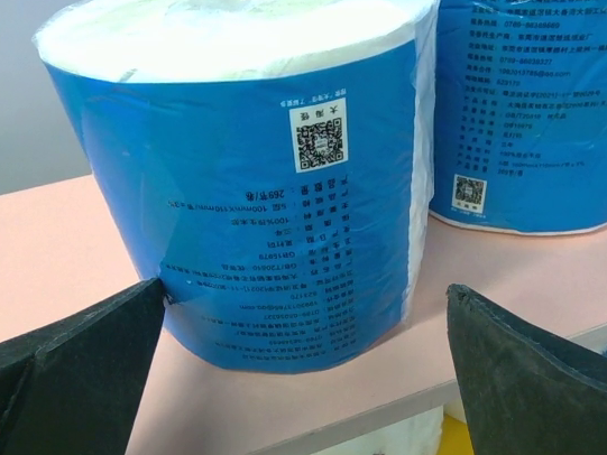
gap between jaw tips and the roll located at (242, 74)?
7.5 cm
